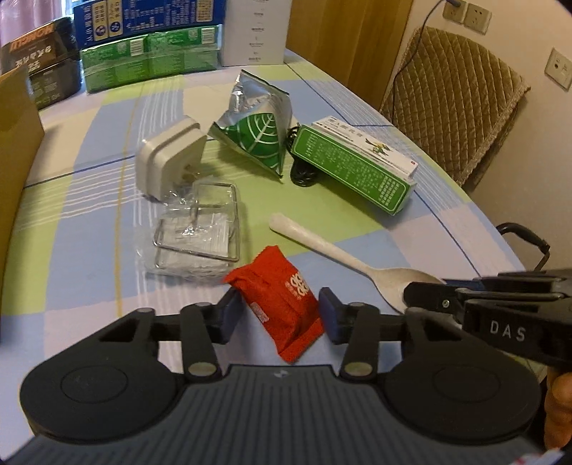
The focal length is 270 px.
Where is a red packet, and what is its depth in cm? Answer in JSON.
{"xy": [277, 302], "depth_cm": 14.1}
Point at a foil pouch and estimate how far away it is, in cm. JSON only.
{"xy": [256, 128], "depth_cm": 24.8}
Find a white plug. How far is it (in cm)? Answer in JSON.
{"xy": [171, 157], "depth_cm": 18.4}
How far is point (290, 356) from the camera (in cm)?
13.9
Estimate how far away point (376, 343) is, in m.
0.072
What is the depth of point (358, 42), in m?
0.696
